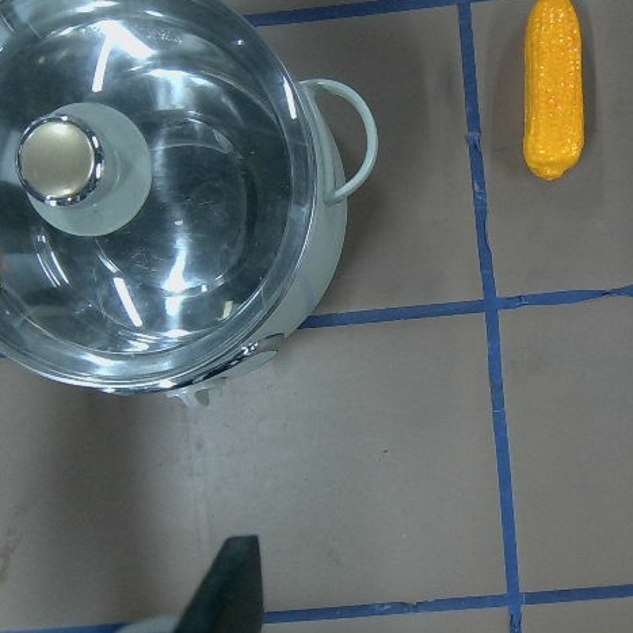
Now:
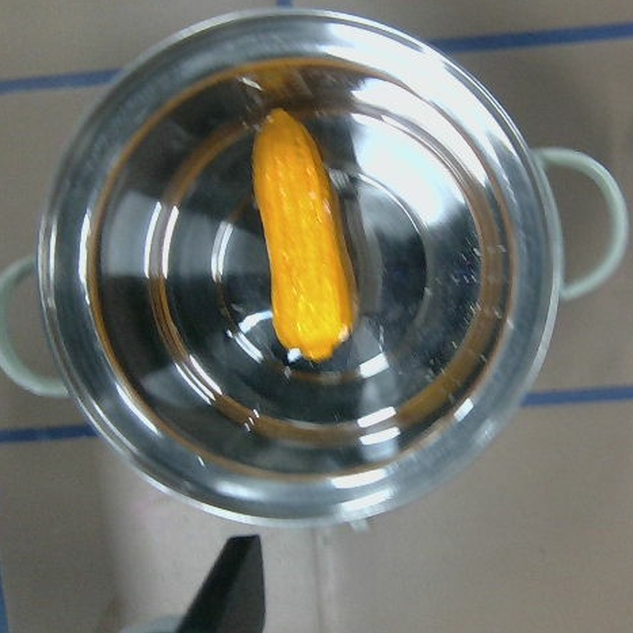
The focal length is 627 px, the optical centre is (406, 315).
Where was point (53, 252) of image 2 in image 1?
out of view
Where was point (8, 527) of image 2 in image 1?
out of view
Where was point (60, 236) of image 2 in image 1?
out of view
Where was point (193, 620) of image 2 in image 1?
on the gripper
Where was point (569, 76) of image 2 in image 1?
[387, 41]
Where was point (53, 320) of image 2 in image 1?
out of view
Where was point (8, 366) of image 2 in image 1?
out of view
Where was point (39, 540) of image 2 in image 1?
out of view
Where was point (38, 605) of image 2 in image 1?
out of view
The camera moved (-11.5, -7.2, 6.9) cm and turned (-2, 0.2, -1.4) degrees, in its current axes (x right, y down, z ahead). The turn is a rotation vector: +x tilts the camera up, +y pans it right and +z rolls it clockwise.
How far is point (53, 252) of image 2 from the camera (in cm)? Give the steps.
Match in image 1: out of view, so can't triangulate
Depth ≈ 29.1 cm
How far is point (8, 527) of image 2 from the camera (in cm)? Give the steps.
Match in image 1: out of view, so can't triangulate
Depth ≈ 44.2 cm
